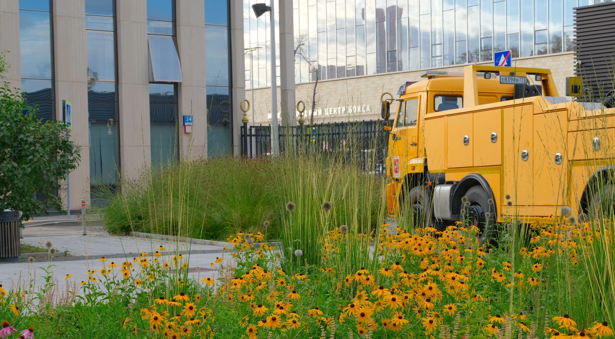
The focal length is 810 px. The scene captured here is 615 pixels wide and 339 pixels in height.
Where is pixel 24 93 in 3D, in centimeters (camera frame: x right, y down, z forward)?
(-827, -225, 2402)

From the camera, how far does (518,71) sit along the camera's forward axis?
1284 centimetres

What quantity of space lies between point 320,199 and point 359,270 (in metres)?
2.53

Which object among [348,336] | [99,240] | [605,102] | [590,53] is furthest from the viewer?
[590,53]

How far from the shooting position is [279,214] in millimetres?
9025

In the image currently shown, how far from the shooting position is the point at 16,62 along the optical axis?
947 inches

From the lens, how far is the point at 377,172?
420 inches

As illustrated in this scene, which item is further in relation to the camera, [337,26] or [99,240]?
[337,26]

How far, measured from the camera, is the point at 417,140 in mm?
13123

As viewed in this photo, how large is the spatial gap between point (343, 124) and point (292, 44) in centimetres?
1475

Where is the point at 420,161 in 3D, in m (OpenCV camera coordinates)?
(1.80, -0.13, 12.97)

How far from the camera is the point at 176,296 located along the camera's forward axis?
5.20 m

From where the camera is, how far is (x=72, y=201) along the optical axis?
81.6 feet

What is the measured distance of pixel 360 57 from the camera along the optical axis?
50.4m

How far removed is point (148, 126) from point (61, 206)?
13.2m

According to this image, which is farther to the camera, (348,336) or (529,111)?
(529,111)

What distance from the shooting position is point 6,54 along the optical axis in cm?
2375

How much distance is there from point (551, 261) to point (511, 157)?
5.24m

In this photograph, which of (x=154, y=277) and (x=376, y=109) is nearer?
(x=154, y=277)

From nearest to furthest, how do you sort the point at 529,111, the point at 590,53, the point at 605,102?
the point at 605,102, the point at 529,111, the point at 590,53

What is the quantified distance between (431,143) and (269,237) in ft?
10.2

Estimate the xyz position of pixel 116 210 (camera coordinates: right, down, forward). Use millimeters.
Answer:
(-3887, 829, 16800)

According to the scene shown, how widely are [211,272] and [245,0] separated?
45.5 metres
